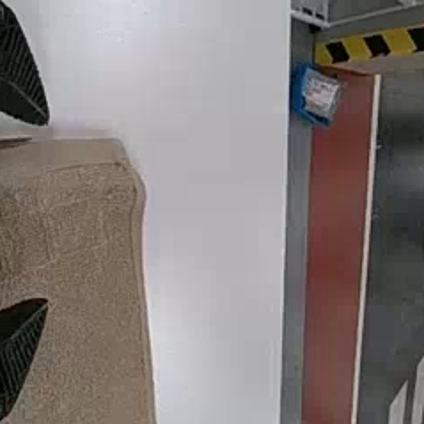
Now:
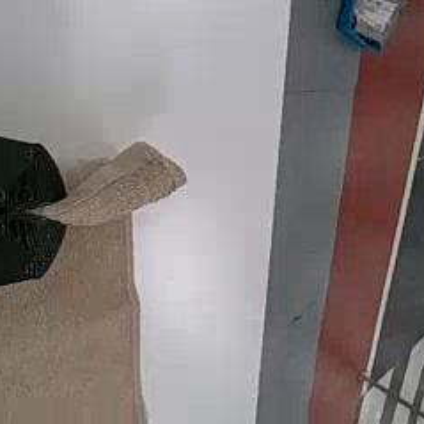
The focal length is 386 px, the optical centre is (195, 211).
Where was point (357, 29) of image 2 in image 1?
[307, 108]
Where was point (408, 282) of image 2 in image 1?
[378, 338]
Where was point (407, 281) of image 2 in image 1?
[376, 336]
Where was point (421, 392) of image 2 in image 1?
out of view
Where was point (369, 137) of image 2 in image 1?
[327, 201]
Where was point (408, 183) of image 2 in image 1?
[366, 241]
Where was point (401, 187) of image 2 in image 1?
[360, 245]
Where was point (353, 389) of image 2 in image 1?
out of view
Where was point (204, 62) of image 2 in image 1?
[221, 185]
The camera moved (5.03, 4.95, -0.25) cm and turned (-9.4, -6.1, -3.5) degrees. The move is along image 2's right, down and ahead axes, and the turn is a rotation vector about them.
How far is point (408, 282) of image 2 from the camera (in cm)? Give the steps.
Same point in image 1: (378, 338)
Lens distortion: small
Corrected for the turn = (378, 338) rotated by (9.4, 6.1, 3.5) degrees = (415, 288)
Disparity in x = 415 - 408 = 7 px, too small to triangulate
Depth ~ 333.2 cm
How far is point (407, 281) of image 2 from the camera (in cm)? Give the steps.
Same point in image 1: (376, 336)
Lens distortion: small
Corrected for the turn = (376, 336) rotated by (9.4, 6.1, 3.5) degrees = (414, 286)
Disparity in x = 414 - 407 = 7 px, too small to triangulate
Depth ~ 329.9 cm
